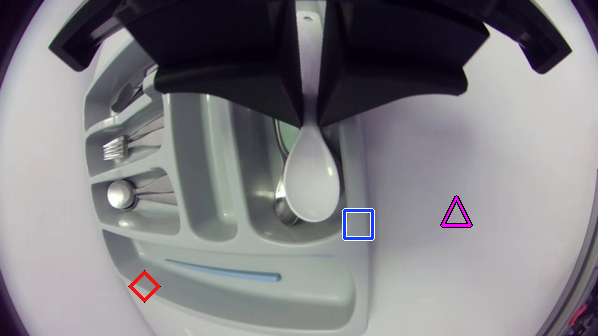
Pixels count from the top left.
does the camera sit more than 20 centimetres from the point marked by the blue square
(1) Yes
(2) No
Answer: 2
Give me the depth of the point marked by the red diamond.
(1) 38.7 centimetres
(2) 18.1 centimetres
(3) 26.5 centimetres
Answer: 2
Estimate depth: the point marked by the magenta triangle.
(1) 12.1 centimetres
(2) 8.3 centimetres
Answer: 1
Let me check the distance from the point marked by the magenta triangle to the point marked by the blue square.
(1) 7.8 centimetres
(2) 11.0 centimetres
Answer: 1
